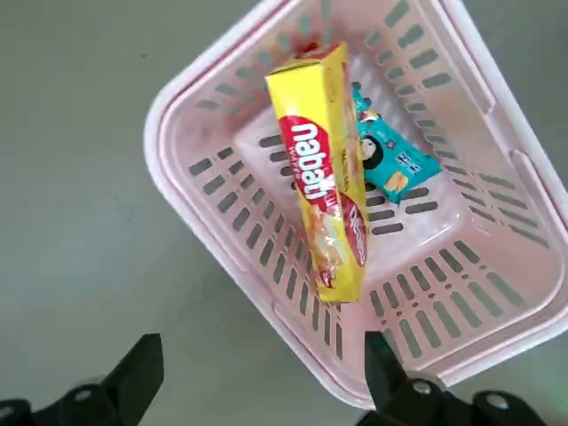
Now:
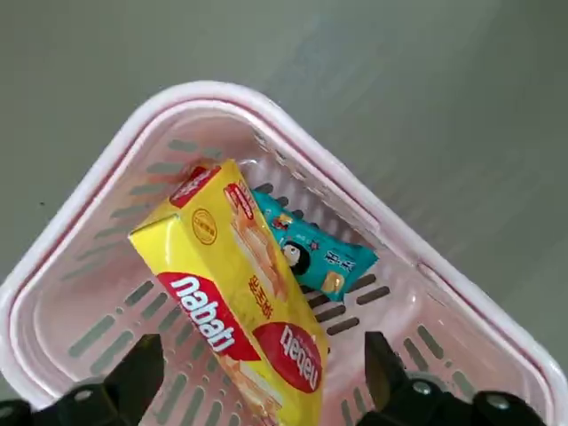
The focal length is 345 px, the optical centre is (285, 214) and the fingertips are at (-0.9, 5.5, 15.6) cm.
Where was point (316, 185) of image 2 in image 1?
[433, 71]
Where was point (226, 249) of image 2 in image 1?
[337, 114]
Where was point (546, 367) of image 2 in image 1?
out of view
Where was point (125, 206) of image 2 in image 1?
[267, 50]
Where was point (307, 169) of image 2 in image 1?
[452, 40]
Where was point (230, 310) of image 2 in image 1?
[331, 165]
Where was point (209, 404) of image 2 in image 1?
[277, 254]
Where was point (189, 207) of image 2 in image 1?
[325, 62]
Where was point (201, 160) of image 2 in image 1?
[319, 36]
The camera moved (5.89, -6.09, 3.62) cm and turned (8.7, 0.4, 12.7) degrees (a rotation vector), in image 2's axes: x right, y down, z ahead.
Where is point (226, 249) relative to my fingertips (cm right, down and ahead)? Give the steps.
Same point in image 1: (337, 114)
Lens distortion: small
Without the rotation = (337, 114) rotated by (-8.7, -0.4, -12.7) degrees = (316, 160)
Shift in x = 316 − 226 = 90 px
Pixels from centre = 316 − 285 = 31 px
Depth = (focal length × move right − pixels from centre × move ahead) ÷ shift = (345 × 5.89 − 31 × 3.62) ÷ 90 = (2032.05 − 112.22) ÷ 90 = 1919.83 ÷ 90 = 21.3 cm
Right of the camera = (x − centre x) × depth ÷ focal length = (226 − 285) × 21.3 ÷ 345 = -3.6 cm
Down from the camera = (y − centre y) × depth ÷ focal length = (249 − 214) × 21.3 ÷ 345 = 2.2 cm
From the fingertips = (right, down, depth) − fingertips = (-3.6, 2.2, 21.3) − (-0.9, 5.5, 15.6) = (-2.7, -3.3, 5.7) cm
Between the fingers? no
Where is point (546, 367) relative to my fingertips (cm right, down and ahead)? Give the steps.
Same point in image 1: out of view, so can't triangulate
Depth ≈ 17.1 cm
Right of the camera ≈ 13.1 cm
Down from the camera ≈ 7.7 cm
From the fingertips = (right, down, depth) − fingertips = (13.1, 7.7, 17.1) − (-0.9, 5.5, 15.6) = (14.0, 2.2, 1.5) cm
Between the fingers? no
